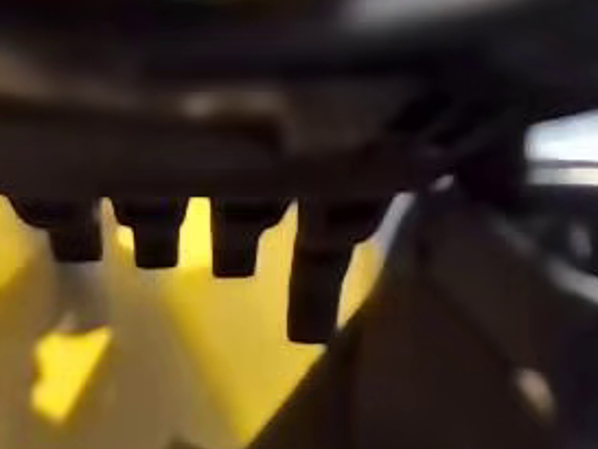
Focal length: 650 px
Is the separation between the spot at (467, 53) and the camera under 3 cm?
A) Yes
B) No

B)

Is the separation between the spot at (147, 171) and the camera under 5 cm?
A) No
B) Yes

A)

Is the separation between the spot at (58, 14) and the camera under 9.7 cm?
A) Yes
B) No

A)

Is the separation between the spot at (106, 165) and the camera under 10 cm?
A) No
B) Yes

B)

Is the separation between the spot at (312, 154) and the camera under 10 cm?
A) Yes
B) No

A)

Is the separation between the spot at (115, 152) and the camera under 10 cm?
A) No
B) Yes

B)

